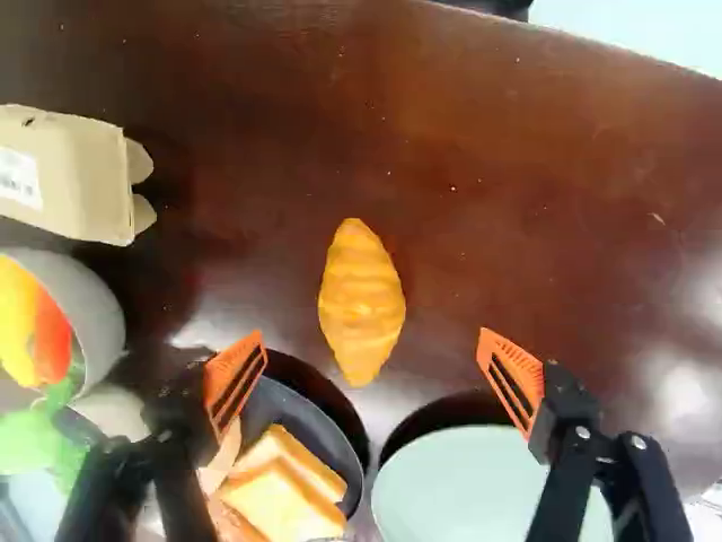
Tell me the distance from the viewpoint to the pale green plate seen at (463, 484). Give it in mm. 267 millimetres
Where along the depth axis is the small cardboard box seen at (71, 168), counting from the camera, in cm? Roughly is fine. 18 centimetres
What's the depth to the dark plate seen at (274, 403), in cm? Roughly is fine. 29 centimetres
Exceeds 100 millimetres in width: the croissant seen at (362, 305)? no
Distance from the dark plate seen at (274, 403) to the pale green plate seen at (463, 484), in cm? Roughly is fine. 21 centimetres
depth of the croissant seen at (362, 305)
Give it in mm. 187 millimetres
